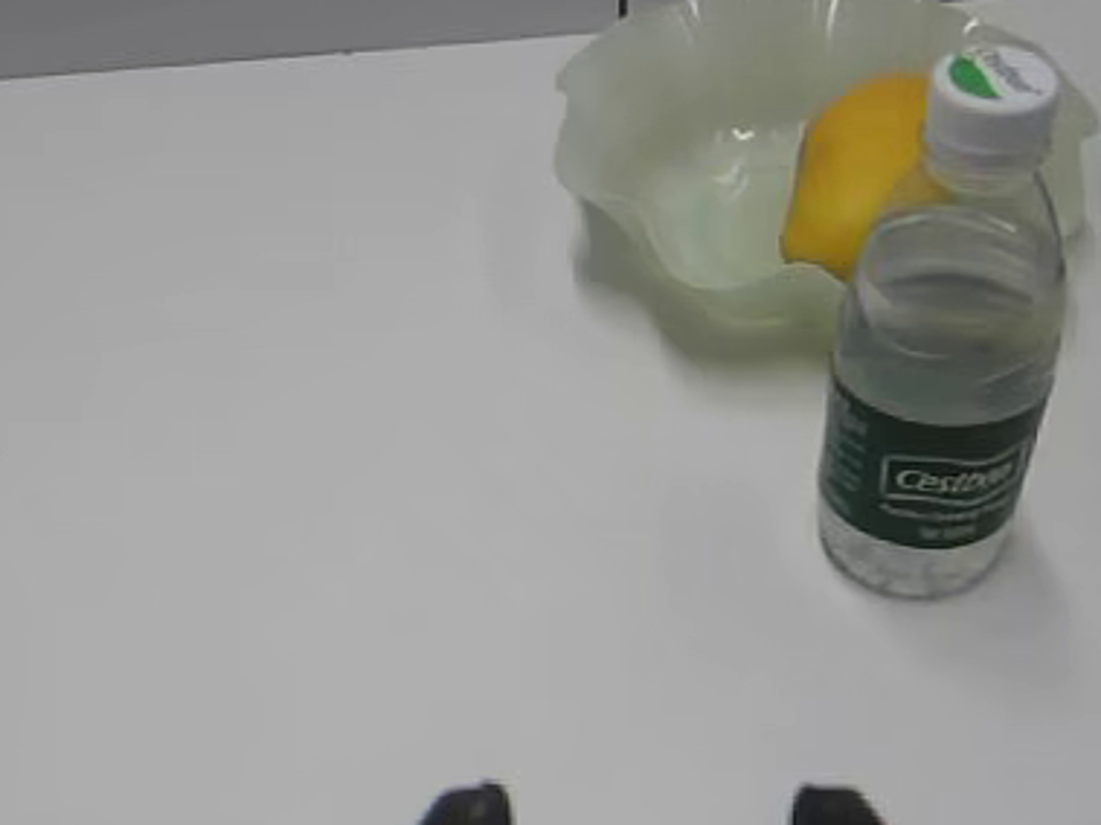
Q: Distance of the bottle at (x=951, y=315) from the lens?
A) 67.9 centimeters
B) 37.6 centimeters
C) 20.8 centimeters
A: B
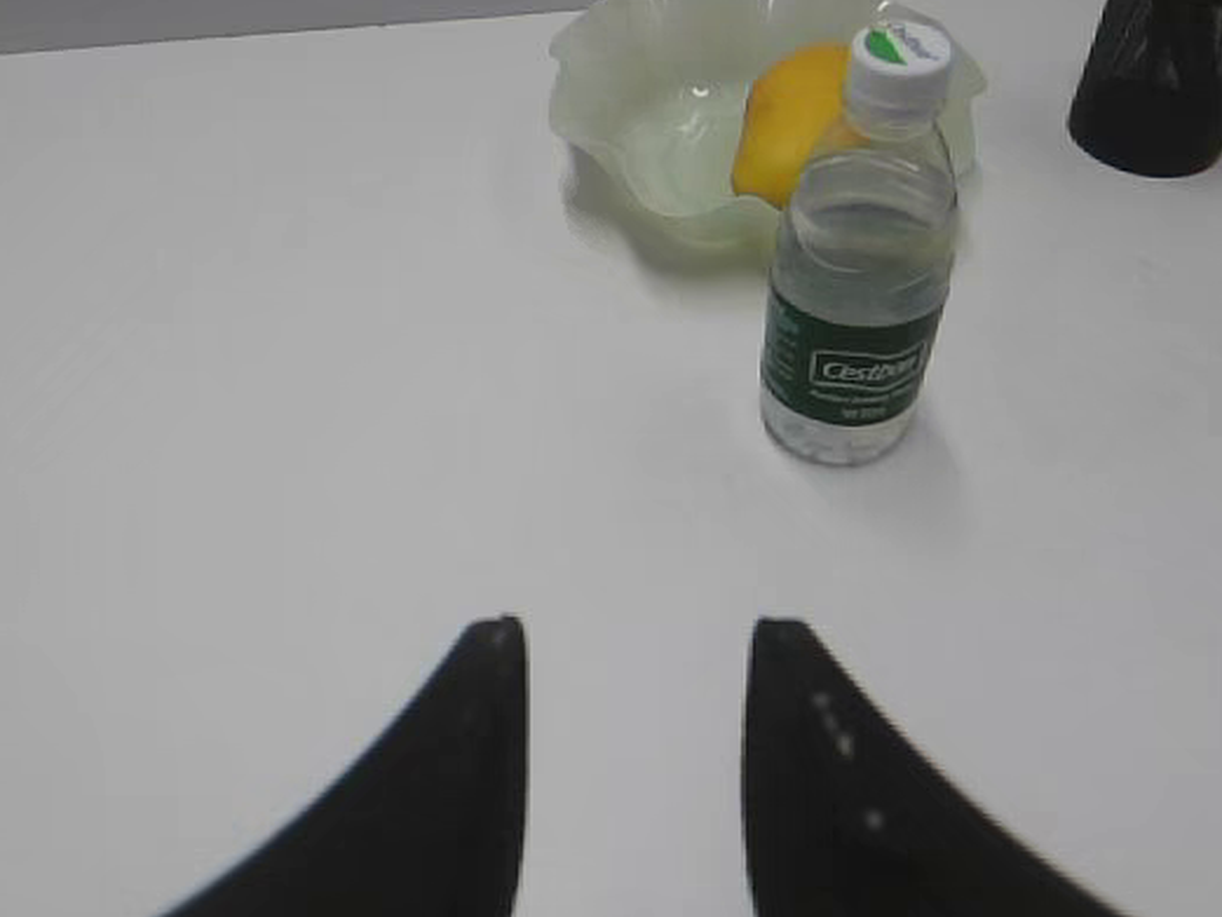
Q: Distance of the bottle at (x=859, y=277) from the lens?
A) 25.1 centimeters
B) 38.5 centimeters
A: B
